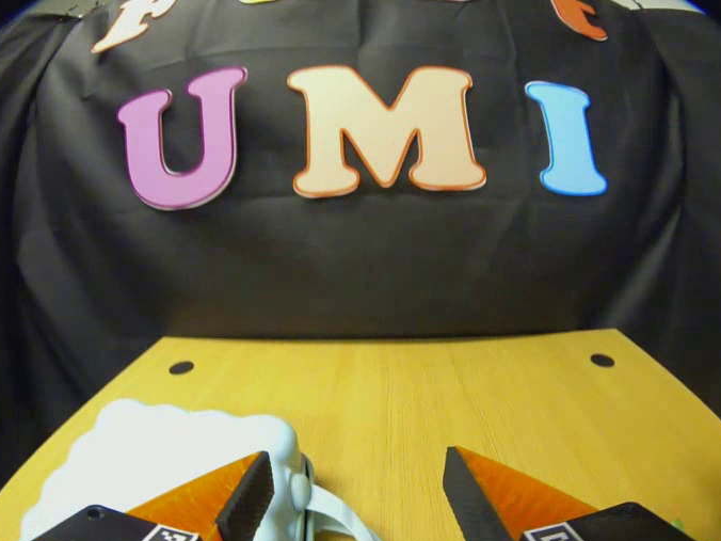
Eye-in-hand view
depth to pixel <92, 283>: 57.5 cm
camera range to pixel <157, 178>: 53.0 cm
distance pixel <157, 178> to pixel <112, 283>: 27.0 cm
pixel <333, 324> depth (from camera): 62.0 cm
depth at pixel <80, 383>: 60.9 cm
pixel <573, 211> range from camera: 52.9 cm
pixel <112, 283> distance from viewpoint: 58.4 cm
